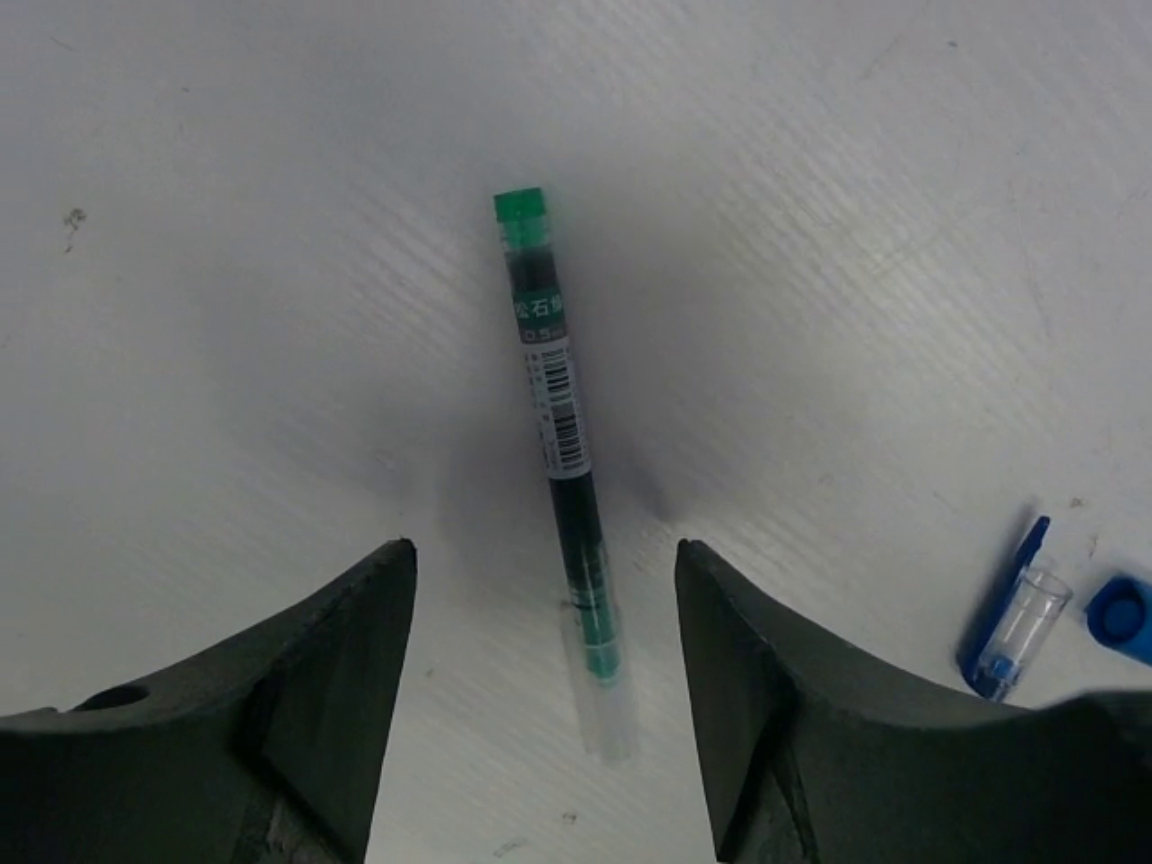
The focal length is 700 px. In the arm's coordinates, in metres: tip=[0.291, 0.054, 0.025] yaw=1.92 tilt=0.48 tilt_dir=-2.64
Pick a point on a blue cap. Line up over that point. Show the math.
Blue cap: at (1122, 607)
Spot straight below the gripper: (553, 534)
Error right in the image ≈ 0.130 m
Error up in the image ≈ -0.015 m
Image right, in the arm's axes = (cos(yaw), sin(yaw)) = (cos(1.92), sin(1.92)) = (-0.342, 0.940)
Image up, in the arm's axes = (-sin(yaw), cos(yaw)) = (-0.940, -0.342)
Move = error right × image right + error up × image up = 0.130 × (-0.342, 0.940) + (-0.015) × (-0.940, -0.342) = (-0.030, 0.127) m
Goal = tip + move = (0.291, 0.054) + (-0.030, 0.127) = (0.261, 0.181) m
Distance to move = √((-0.030)² + 0.127²) = 0.130 m
Already lined up (within 0.02 m)? 0.130 ≥ 0.02, so no
